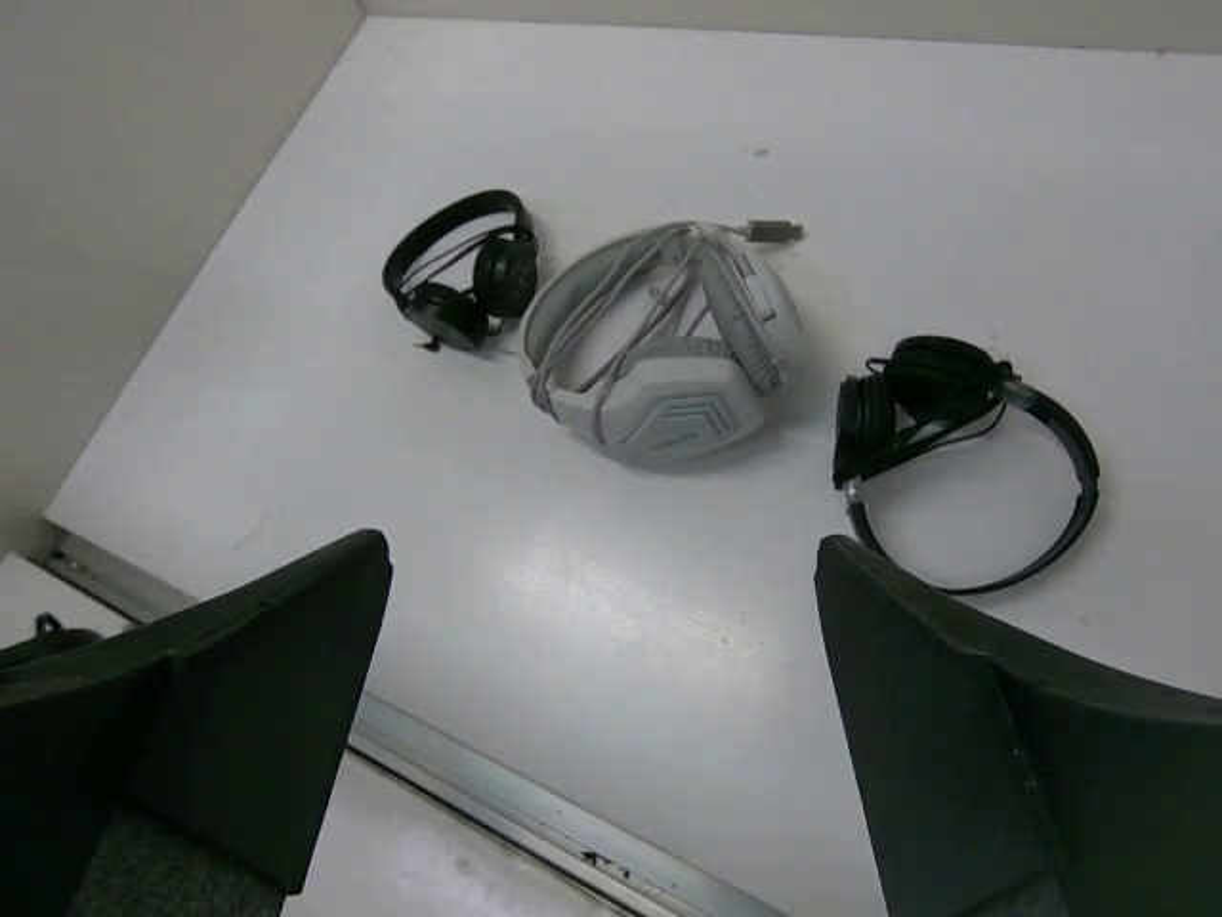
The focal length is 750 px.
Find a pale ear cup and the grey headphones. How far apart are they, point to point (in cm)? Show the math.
Pale ear cup: pixel (728, 306), depth ≈ 50.3 cm
Grey headphones: pixel (676, 392), depth ≈ 50.2 cm
Offset in the image plane ≈ 6.7 cm
Depth offset = 50.3 - 50.2 = 0.1 cm
Distance = sqrt(offset in the image plane^2 + depth offset^2) = sqrt(6.7^2 + 0.1^2) = 6.7 cm
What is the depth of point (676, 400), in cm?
50.5
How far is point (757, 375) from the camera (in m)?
0.504
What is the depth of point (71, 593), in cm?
69.1
